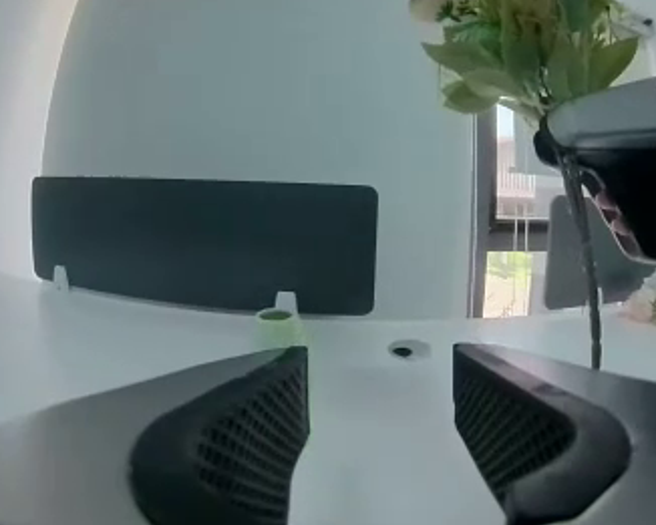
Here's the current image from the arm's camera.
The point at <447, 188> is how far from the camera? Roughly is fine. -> 67 centimeters
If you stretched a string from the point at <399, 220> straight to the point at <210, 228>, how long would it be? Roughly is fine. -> 41 centimeters
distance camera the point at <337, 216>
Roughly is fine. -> 53 centimeters
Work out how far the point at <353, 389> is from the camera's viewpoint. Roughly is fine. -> 37 centimeters
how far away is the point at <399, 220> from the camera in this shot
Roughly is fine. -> 69 centimeters
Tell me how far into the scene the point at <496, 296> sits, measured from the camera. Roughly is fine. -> 83 centimeters
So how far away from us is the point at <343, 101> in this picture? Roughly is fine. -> 64 centimeters
